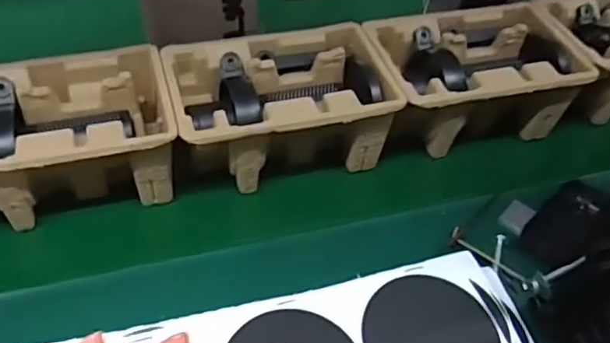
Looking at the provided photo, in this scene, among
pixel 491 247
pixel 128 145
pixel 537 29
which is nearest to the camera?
pixel 128 145

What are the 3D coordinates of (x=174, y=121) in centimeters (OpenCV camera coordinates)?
(-12.1, -4.7, 53.3)

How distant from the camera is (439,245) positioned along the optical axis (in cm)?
57.3

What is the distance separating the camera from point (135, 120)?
1.945 feet

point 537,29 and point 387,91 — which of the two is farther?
point 537,29

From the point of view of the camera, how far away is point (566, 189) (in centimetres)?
62.3

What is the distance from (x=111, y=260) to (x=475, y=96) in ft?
1.41

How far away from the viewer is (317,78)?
0.64m

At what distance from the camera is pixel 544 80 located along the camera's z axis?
0.61 metres

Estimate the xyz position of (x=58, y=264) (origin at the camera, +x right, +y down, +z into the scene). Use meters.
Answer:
(-0.271, 0.102, 0.625)

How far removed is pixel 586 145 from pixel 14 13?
0.77m

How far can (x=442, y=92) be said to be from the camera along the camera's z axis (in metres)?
0.58

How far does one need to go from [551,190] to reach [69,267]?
0.53 m

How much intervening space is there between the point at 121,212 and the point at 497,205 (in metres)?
0.41

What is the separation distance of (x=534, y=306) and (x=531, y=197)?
129mm

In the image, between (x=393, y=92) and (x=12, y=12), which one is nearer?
(x=393, y=92)

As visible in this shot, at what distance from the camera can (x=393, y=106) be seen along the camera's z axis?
0.57 meters

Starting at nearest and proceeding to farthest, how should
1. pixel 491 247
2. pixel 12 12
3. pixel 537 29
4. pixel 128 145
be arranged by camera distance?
1. pixel 128 145
2. pixel 491 247
3. pixel 537 29
4. pixel 12 12

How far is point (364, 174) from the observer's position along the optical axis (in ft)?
2.14

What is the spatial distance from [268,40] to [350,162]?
162 millimetres

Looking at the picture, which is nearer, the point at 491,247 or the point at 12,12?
the point at 491,247

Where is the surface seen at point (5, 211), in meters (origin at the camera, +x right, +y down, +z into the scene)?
(-0.281, 0.037, 0.531)

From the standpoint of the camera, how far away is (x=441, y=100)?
0.58 meters
